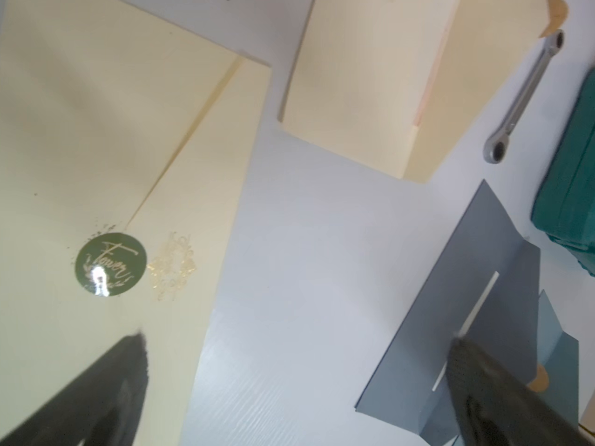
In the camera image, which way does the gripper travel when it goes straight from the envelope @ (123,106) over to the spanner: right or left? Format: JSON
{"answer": "right"}
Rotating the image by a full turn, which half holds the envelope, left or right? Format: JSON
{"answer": "left"}
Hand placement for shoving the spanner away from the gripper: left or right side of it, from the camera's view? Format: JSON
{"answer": "left"}
